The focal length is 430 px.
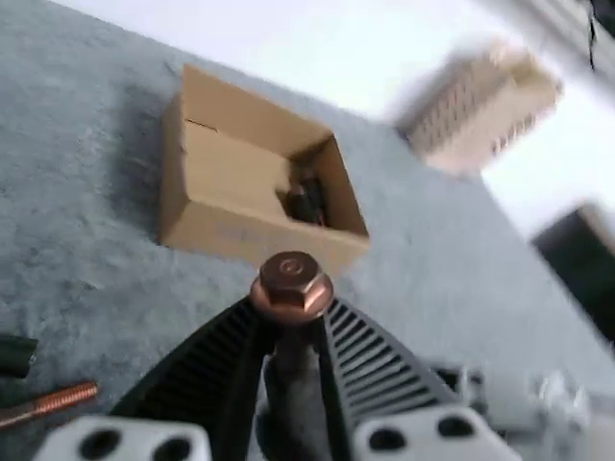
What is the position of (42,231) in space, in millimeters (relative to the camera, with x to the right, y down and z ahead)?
(-154, 1, 253)

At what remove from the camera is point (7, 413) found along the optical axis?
187 millimetres

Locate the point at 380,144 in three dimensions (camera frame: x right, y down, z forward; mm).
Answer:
(103, -119, 607)

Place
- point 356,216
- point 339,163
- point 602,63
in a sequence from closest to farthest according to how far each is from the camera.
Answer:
point 356,216 → point 339,163 → point 602,63

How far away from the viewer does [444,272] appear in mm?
477

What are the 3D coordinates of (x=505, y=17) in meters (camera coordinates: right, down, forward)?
(0.262, -0.279, 0.571)

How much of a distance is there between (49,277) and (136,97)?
0.204 m

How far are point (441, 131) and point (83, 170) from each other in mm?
491

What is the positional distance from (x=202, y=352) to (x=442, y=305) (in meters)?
0.369

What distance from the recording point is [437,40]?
56.7cm

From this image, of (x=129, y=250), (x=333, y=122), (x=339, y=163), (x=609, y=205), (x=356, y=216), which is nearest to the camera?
(x=129, y=250)

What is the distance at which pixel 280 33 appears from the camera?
1.606 feet

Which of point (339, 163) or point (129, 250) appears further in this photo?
point (339, 163)

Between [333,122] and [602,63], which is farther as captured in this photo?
[602,63]

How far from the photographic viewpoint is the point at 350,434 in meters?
0.080

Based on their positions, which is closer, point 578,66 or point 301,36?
point 301,36

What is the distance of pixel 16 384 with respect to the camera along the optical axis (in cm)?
19.9

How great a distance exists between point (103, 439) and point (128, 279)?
20.3cm

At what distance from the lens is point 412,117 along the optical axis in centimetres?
67.2

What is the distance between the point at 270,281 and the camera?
119 mm

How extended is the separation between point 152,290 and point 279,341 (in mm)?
169

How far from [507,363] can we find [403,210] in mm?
197

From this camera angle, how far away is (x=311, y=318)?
11.7cm
